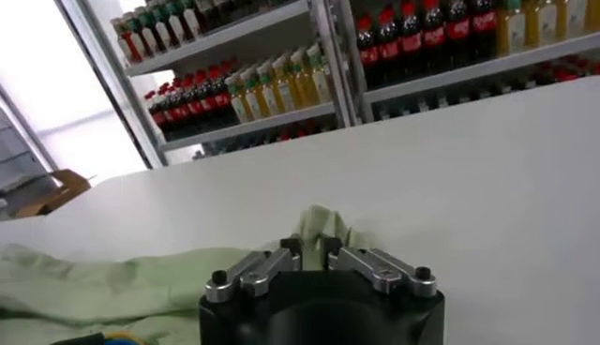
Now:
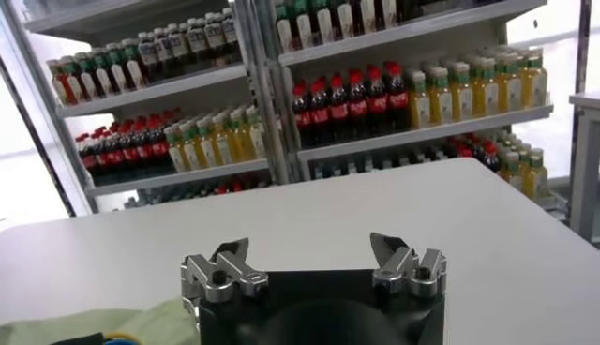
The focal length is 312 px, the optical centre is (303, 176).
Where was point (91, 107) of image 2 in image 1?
[154, 63]
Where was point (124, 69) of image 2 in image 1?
[181, 20]
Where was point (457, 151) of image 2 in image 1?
[554, 79]
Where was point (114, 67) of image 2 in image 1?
[172, 18]
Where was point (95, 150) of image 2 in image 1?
[162, 106]
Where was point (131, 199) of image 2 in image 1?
[198, 152]
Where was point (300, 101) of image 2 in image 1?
[366, 36]
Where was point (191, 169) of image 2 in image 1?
[254, 118]
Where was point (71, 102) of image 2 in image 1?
[137, 60]
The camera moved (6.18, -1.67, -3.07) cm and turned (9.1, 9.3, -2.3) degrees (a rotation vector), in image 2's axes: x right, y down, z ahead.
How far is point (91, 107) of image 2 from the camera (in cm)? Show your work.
Same point in image 1: (154, 63)
Lens distortion: small
With the camera's turn undone = (154, 63) rotated by (-9.1, -9.3, 2.3) degrees = (99, 102)
Shift in x = 99 - 91 = 8 px, too small to triangulate
Depth by eye: about 128.3 cm
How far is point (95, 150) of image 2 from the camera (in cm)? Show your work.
Same point in image 1: (162, 106)
Lens distortion: small
With the camera's turn undone = (162, 106) rotated by (-9.1, -9.3, 2.3) degrees = (102, 146)
Shift in x = 102 - 95 = 7 px, too small to triangulate
Depth by eye: about 131.6 cm
